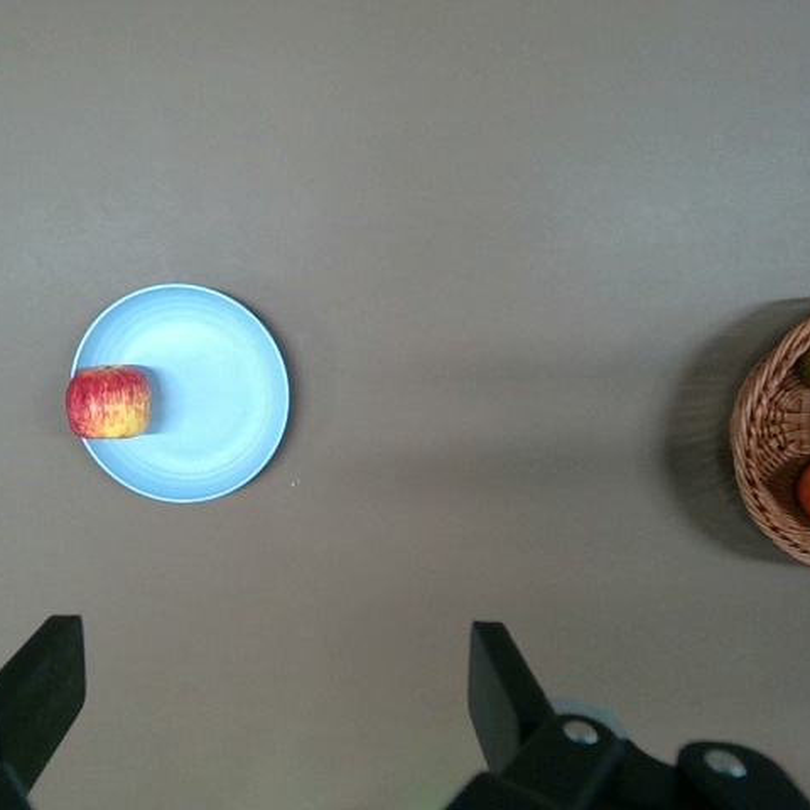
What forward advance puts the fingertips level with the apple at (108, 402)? 38.8 centimeters
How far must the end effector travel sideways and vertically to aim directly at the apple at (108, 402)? Left: 16.7 centimeters and up: 3.6 centimeters
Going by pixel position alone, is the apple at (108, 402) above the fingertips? Yes
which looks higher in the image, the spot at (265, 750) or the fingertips The fingertips
